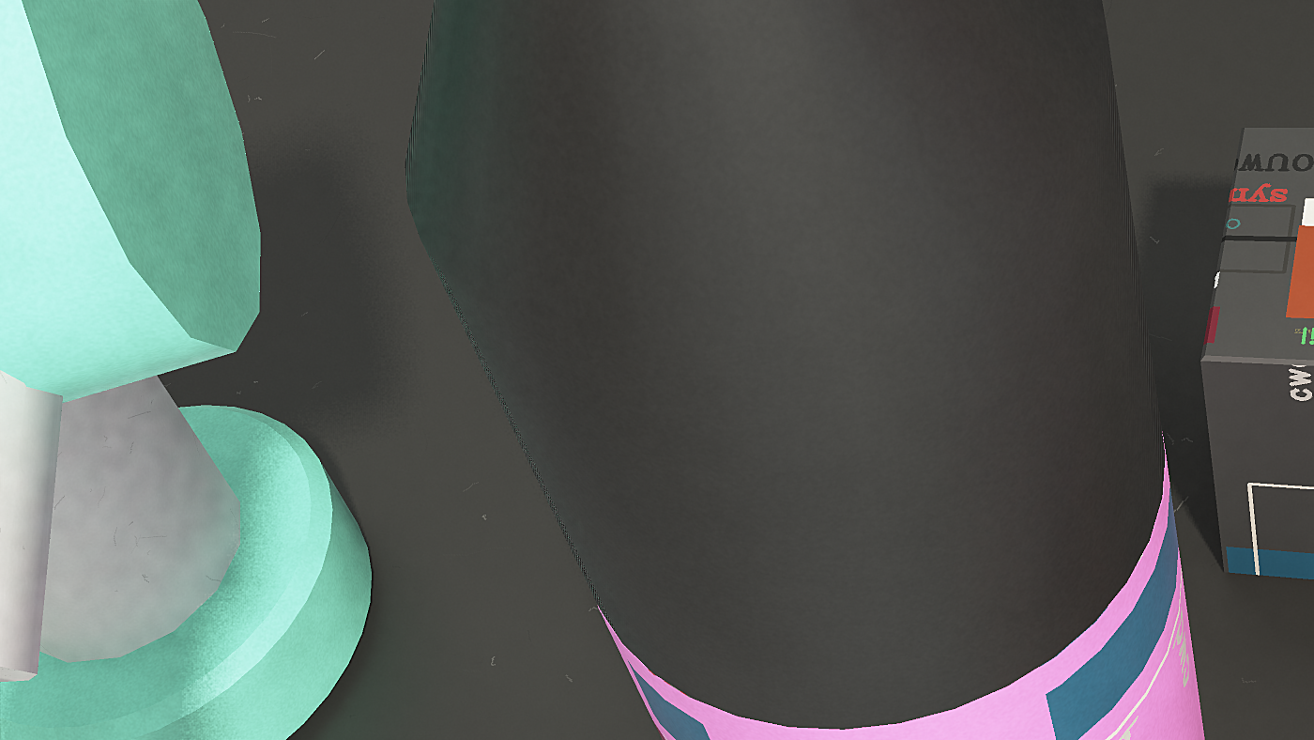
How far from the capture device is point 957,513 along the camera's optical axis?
0.248 metres

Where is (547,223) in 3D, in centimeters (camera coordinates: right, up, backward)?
(-1.2, 1.6, -22.5)

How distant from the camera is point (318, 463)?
517 mm

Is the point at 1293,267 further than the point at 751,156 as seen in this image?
Yes

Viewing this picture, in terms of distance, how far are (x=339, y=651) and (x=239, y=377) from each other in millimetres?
123

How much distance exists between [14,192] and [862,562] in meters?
0.112

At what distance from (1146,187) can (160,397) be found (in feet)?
0.866

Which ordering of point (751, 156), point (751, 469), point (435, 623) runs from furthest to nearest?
point (435, 623) > point (751, 469) > point (751, 156)

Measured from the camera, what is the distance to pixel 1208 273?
52.3 cm

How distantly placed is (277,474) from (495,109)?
0.303 m

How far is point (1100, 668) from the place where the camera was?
28.5cm

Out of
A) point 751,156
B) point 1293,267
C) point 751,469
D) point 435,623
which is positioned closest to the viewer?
point 751,156

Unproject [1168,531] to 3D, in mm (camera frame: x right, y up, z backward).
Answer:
(74, -23, -295)

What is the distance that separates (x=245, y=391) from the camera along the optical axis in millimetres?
591

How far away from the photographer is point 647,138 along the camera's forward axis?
0.216 meters

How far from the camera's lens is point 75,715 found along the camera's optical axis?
1.566 feet

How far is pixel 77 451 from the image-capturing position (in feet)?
1.466

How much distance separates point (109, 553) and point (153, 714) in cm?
4.0

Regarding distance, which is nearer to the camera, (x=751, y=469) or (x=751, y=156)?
(x=751, y=156)

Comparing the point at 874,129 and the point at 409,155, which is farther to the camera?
the point at 409,155

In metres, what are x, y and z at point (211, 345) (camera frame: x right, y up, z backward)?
(-0.060, 0.003, -0.276)

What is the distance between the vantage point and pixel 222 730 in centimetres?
48.2

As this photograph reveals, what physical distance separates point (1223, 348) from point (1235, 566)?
0.230 ft
